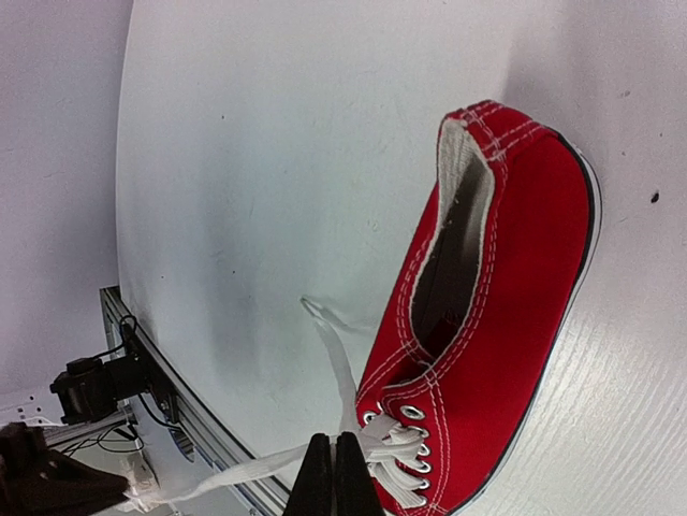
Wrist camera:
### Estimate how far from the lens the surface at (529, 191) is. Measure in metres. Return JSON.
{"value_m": 0.095}

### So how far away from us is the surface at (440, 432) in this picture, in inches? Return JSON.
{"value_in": 5.0}

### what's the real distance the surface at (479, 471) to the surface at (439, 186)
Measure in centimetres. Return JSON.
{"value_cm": 13.1}

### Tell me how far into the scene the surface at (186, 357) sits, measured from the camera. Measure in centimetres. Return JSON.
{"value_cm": 42.0}

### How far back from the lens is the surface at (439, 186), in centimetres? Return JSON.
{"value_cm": 10.0}

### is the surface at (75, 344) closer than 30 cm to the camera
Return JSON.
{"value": false}

